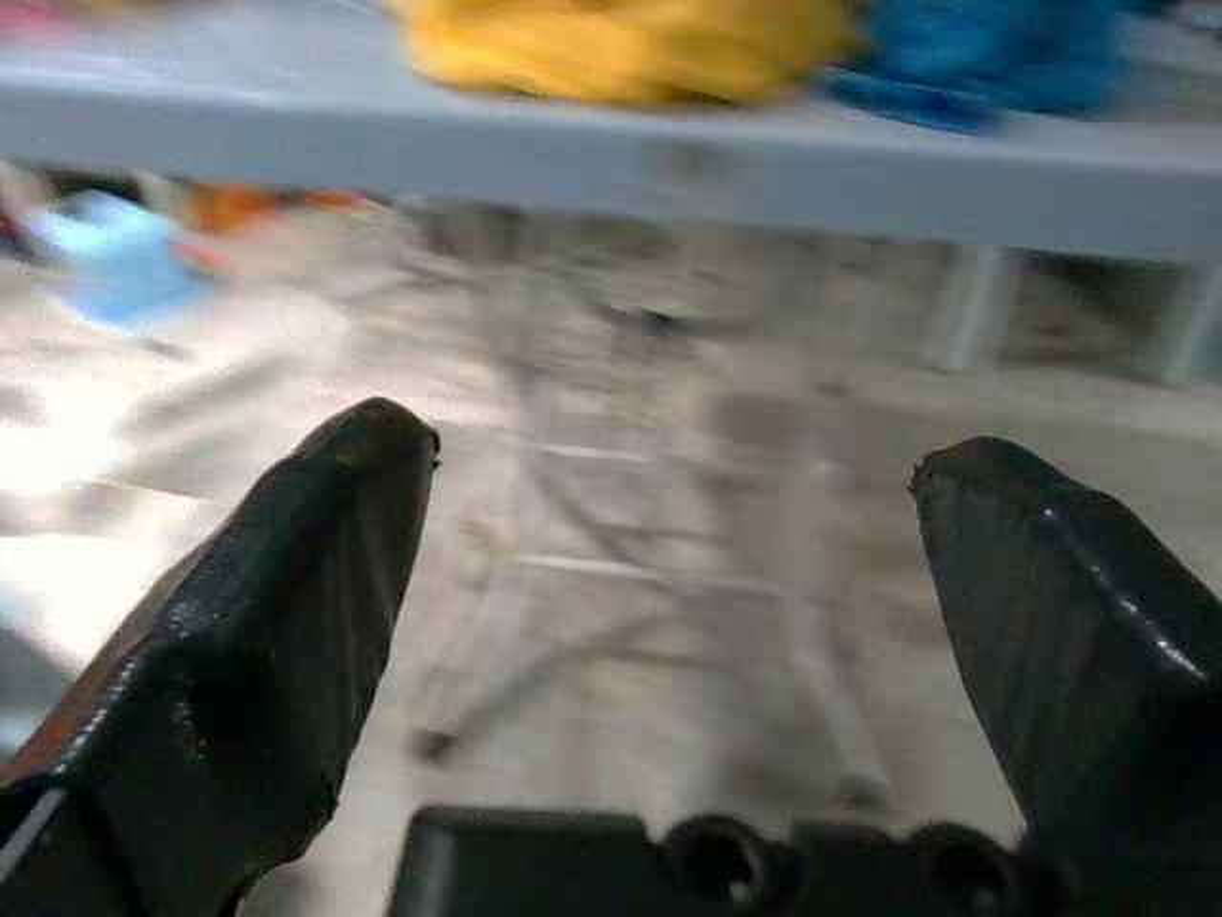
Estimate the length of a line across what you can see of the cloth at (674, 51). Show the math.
Physical size ≈ 24.5 cm
Edges: (409, 51), (852, 51)
Apparent size = 852 - 409 = 443 px
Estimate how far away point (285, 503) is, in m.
0.07
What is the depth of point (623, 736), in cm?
93.0
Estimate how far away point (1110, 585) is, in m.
0.07
